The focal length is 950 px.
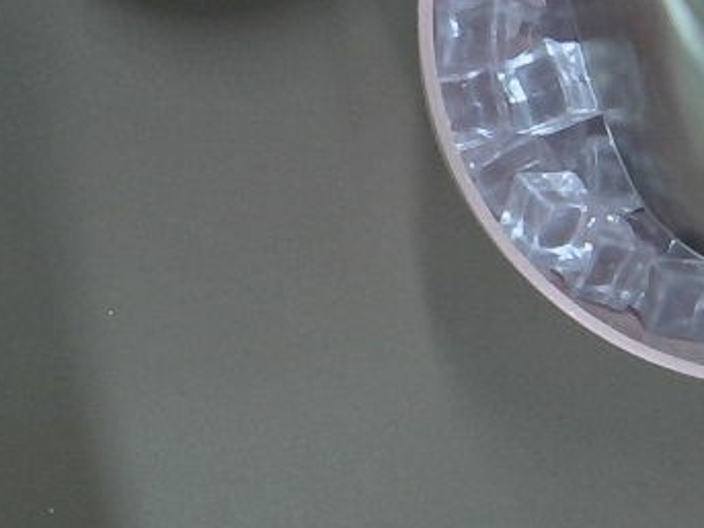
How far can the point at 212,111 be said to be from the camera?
0.341 metres

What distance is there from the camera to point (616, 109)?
293mm

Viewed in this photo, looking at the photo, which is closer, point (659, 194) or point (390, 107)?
point (659, 194)

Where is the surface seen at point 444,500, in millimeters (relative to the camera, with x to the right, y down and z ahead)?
(33, 86, 359)

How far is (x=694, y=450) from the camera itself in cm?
37.0

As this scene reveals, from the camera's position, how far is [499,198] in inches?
11.49

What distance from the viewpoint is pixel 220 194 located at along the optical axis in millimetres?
343

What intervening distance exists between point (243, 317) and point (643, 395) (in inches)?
5.88

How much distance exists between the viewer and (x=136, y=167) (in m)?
0.338

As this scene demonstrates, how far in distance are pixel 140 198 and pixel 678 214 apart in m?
0.178

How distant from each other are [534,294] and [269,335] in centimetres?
9.8

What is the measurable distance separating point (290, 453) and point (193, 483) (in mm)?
37

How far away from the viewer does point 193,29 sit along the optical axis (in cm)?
33.9

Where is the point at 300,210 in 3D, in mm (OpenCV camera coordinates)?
(-19, -20, 347)

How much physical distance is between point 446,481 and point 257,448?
0.070 m

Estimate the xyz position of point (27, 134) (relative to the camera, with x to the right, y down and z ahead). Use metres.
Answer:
(-0.118, -0.047, 0.333)

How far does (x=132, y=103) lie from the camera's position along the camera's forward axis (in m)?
0.337

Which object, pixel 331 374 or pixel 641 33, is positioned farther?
pixel 331 374

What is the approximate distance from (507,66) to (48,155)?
163mm

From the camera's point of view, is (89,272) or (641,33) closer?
(641,33)

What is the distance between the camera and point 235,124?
342mm
